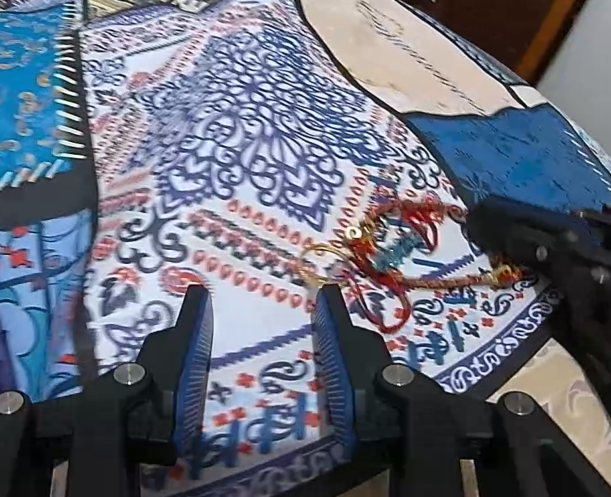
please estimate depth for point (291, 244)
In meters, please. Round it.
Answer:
0.15 meters
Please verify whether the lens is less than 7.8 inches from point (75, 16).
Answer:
No
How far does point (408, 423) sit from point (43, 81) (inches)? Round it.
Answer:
10 inches
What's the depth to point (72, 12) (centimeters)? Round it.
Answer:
29 centimeters
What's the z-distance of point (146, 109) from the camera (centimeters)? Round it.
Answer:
20 centimeters
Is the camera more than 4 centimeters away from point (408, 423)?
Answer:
Yes
